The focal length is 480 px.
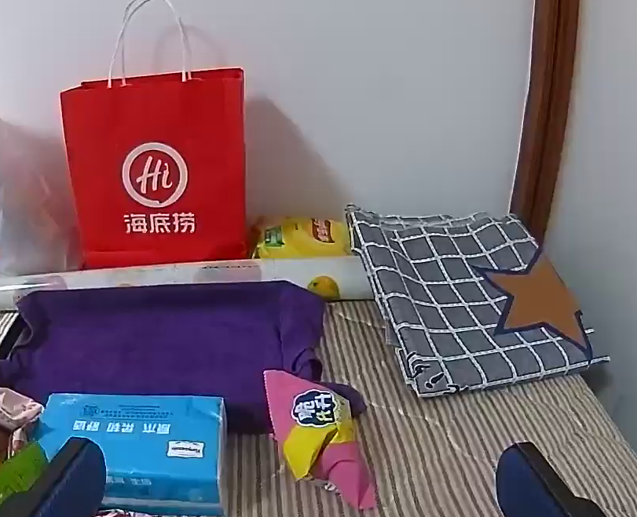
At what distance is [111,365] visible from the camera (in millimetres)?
471

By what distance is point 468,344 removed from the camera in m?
0.51

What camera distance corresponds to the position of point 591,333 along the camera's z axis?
0.52 m

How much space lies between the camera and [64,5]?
54.8 centimetres

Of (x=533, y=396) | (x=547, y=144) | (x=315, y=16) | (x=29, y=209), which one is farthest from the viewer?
(x=547, y=144)

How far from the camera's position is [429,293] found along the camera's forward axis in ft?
1.89

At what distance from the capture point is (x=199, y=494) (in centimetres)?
30.4

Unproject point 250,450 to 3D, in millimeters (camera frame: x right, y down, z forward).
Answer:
(-58, 165, 391)

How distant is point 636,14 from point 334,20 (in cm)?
42.0

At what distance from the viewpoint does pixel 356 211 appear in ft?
2.10

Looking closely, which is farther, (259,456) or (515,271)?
(515,271)

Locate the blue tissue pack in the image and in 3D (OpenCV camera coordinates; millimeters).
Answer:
(141,450), at (-126, 135, 308)

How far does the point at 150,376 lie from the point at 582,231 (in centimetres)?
62.5

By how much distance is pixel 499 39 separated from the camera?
66.8cm

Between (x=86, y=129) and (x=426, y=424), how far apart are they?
51.0 cm

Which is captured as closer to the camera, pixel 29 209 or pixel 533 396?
pixel 533 396

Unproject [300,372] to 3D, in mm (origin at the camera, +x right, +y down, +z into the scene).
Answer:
(-16, 104, 433)

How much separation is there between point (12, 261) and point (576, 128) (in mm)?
835
